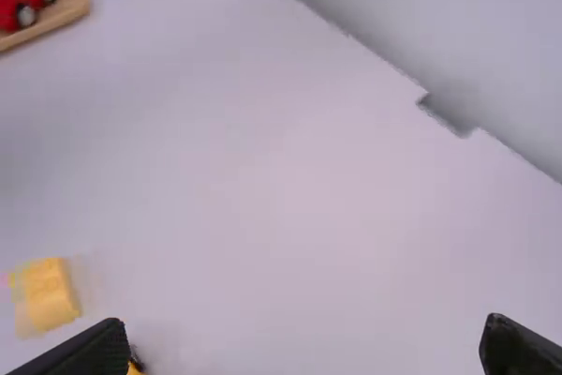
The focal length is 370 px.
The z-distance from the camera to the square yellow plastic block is 9.9 inches.
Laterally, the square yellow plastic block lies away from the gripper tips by 7.0 inches left.
